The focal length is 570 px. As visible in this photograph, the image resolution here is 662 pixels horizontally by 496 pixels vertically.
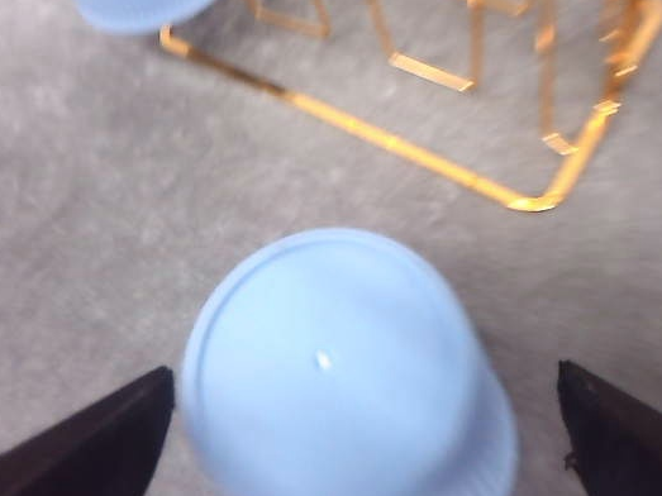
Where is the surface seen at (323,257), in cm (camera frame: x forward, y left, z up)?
(11.8, 0.2, -0.2)

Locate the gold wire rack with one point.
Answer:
(394, 147)

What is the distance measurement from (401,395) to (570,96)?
0.633 ft

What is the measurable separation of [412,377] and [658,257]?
151mm

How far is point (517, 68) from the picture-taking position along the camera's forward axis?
0.848 ft

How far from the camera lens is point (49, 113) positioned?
0.311 m

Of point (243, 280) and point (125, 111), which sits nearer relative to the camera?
point (243, 280)

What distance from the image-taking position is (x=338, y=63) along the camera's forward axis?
11.15 inches

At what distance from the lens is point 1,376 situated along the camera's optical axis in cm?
25.0

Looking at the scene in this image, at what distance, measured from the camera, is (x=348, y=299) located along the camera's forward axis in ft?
0.372

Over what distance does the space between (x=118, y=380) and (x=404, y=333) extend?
0.545 feet

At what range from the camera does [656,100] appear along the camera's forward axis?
0.236 meters

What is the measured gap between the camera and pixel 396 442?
3.98 inches

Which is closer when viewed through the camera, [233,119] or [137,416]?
[137,416]

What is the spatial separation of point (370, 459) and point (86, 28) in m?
0.319

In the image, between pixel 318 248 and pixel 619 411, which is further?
pixel 318 248

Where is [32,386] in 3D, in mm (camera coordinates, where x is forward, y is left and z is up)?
(244, 122, -57)

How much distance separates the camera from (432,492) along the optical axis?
0.109 m
